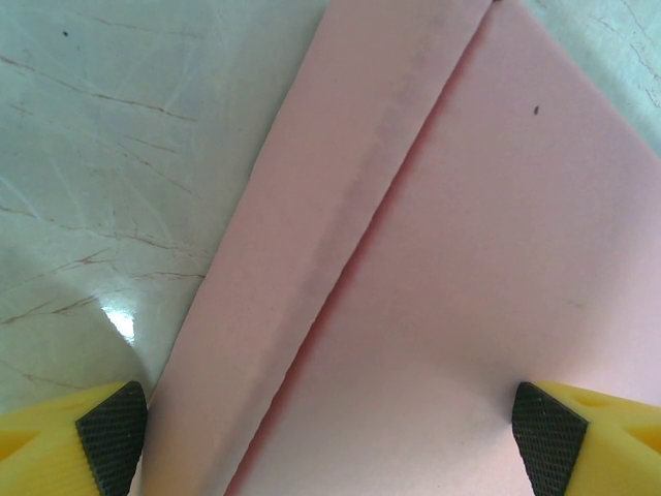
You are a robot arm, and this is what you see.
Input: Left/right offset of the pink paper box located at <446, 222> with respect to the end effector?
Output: 2.1cm to the right
